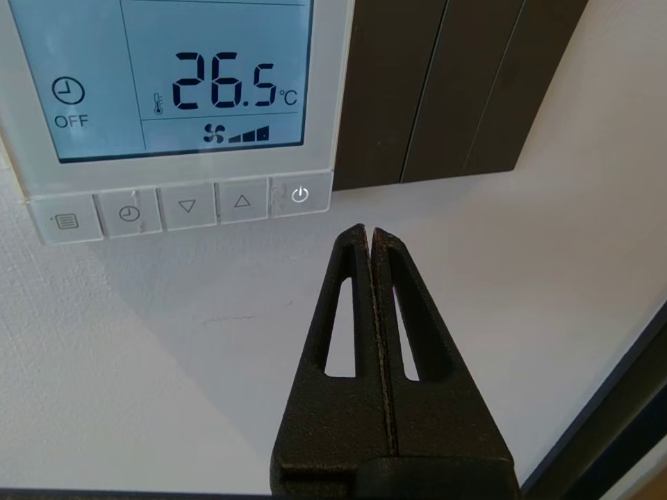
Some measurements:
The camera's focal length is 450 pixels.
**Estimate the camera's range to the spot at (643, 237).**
28.7 cm

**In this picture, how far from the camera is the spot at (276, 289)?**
18.8 cm

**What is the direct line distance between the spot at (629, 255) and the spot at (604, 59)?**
15.9 cm

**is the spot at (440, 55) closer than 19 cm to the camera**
Yes

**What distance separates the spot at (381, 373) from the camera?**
8.4 cm

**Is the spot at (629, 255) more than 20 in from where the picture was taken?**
No

